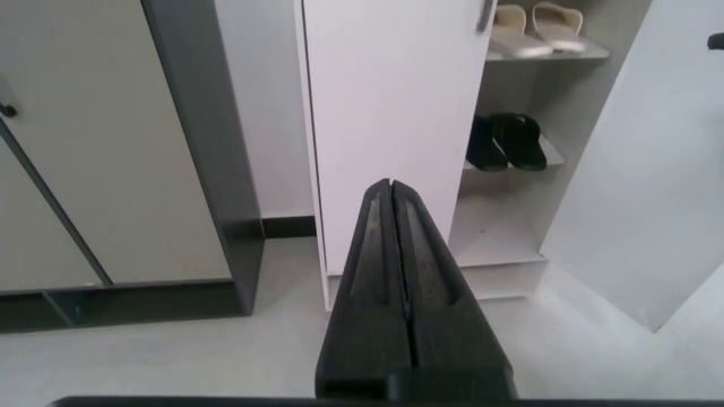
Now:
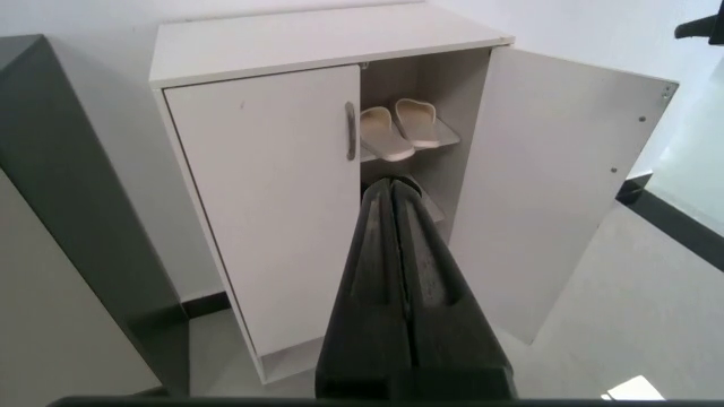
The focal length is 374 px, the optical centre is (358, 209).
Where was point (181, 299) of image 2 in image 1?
[262, 214]
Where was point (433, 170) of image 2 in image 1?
[558, 105]
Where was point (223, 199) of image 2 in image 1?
[334, 51]
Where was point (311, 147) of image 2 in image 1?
[442, 2]
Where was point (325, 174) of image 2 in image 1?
[448, 45]
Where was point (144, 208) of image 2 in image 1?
[246, 104]
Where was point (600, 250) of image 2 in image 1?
out of view
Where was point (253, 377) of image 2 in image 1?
[318, 305]
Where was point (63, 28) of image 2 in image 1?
out of view
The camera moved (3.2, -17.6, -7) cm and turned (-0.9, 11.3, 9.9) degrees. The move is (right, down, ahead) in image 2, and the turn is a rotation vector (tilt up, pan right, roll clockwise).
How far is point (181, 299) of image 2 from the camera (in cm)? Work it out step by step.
Match in image 1: (262, 214)
Lens distortion: small
Without the rotation = (262, 214) rotated by (0.9, -11.3, -9.9) degrees = (181, 233)
Shift in y = 233 − 299 = -66 px
Pixels from centre = 233 − 209 = 24 px
Depth = (focal length × move down − pixels from centre × move ahead) / shift = (374 × (-17.6) − 24 × (-7)) / (-66) = (-6582.4 − (-168)) / (-66) = -6414.4 / (-66) = 97.2 cm
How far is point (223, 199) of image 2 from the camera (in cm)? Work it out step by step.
Match in image 1: (334, 51)
Lens distortion: small
Without the rotation = (334, 51) rotated by (0.9, -11.3, -9.9) degrees = (229, 51)
Shift in y = 51 − 199 = -148 px
Pixels from centre = 51 − 209 = -158 px
Depth = (focal length × move down − pixels from centre × move ahead) / shift = (374 × (-17.6) − (-158) × (-7)) / (-148) = (-6582.4 − 1106) / (-148) = -7688.4 / (-148) = 51.9 cm
